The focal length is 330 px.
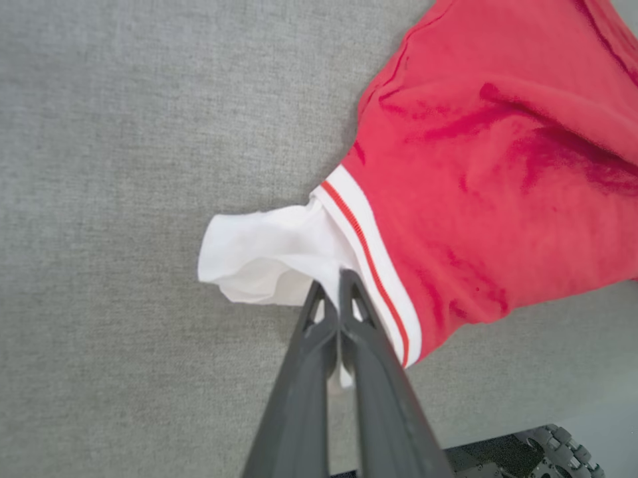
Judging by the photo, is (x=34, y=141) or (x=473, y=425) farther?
(x=473, y=425)

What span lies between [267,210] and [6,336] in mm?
115

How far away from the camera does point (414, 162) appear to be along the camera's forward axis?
16.4 centimetres

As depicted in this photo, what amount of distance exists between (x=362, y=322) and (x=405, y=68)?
5.66 inches

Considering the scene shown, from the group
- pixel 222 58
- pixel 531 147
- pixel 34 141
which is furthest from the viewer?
pixel 531 147

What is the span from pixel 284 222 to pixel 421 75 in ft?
0.358

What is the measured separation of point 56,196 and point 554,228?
0.239 m

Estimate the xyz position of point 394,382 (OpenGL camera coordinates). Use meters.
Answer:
(0.015, -0.029, -0.063)

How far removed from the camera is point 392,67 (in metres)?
0.167

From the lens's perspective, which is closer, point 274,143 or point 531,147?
point 274,143

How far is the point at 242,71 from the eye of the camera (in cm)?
15.4

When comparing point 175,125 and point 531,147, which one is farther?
point 531,147

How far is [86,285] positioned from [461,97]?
0.195m

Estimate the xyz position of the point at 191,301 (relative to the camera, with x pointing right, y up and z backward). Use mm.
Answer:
(-57, -28, -147)

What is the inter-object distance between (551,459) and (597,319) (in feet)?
1.280

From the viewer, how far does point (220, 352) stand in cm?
15.1

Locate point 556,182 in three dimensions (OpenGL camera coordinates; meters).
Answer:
(0.141, 0.034, -0.184)

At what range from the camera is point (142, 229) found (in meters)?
0.141

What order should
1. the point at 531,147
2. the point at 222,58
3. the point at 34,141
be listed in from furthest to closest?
the point at 531,147 → the point at 222,58 → the point at 34,141

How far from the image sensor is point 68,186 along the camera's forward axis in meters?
0.134

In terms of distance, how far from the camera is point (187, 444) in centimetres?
15.1

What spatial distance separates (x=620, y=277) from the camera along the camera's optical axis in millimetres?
181

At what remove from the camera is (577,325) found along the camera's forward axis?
0.217 metres
